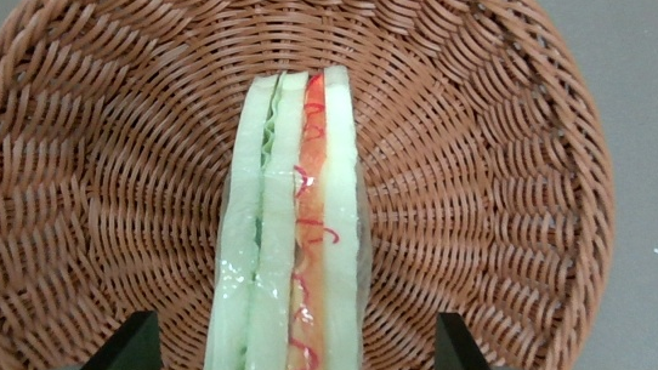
1. In which direction and by how much should the end effector translate sideways to align with the sandwich at (290, 260)?
Left by 0.3cm.
2. up or down in the cam view to aim at the sandwich at (290, 260)
Up.
3. What's the camera's distance to the sandwich at (290, 260)?
16.3cm.
